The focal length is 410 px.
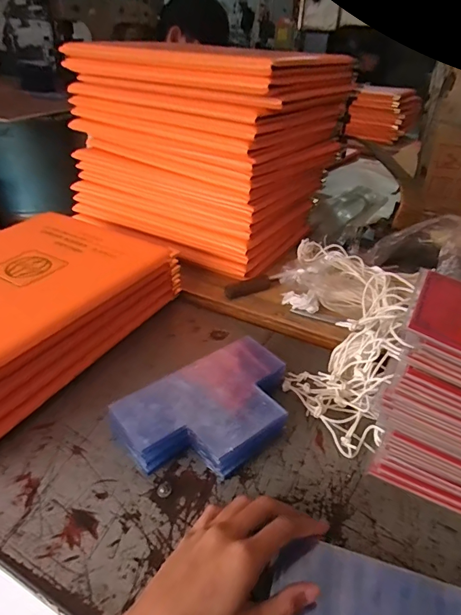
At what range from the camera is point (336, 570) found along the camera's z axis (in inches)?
11.39

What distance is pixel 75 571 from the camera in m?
0.294

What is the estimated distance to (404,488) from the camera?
347 millimetres

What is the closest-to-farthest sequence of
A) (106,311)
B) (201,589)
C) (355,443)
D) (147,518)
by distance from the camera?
(201,589)
(147,518)
(355,443)
(106,311)

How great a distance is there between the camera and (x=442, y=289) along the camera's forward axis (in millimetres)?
352

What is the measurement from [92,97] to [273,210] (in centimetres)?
32.6

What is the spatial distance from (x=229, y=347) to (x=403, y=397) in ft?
0.620

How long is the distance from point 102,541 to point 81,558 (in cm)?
1.7

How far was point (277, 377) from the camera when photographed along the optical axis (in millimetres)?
431

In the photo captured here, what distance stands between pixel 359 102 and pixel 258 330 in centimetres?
112.8

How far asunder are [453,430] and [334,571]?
0.139 metres

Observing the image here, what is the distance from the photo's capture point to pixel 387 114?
134.5 cm

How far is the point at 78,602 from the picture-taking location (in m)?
0.279

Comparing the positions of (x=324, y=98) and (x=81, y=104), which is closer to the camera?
(x=324, y=98)

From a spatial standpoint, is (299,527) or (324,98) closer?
(299,527)

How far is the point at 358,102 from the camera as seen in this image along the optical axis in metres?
1.329

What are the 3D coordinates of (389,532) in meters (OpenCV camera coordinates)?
(0.124, 0.176, 0.321)

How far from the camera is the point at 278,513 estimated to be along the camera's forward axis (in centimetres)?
29.3

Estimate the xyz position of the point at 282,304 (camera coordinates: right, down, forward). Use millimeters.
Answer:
(71, -4, 557)

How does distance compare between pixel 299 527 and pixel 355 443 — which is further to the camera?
pixel 355 443

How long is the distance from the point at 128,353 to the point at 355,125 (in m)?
1.229

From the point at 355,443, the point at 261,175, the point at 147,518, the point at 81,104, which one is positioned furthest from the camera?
the point at 81,104

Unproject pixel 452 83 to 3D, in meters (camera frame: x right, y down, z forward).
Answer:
(0.411, -0.416, 0.761)
